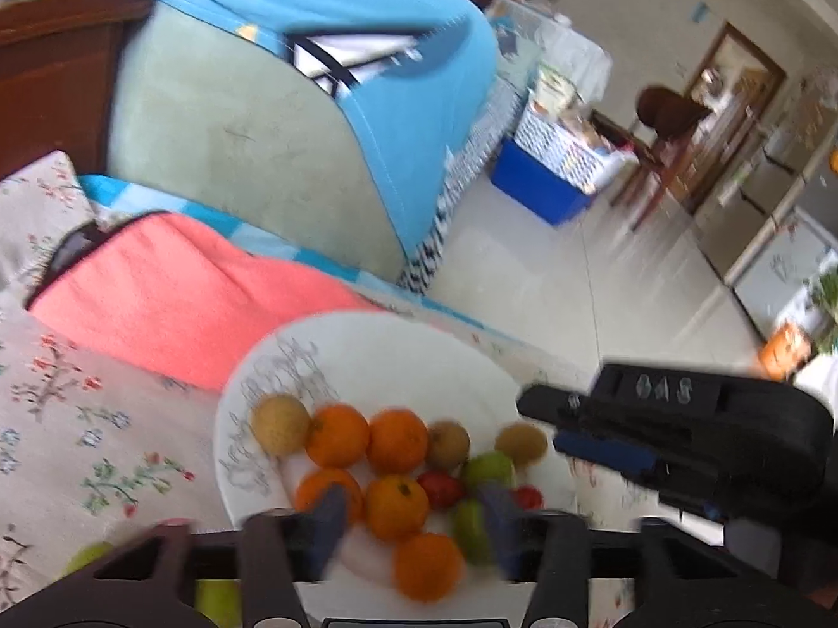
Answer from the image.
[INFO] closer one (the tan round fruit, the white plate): the tan round fruit
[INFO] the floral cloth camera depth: 0.185 m
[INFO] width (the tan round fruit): 0.027 m
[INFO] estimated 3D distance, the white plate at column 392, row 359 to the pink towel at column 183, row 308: 0.129 m
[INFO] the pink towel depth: 0.239 m
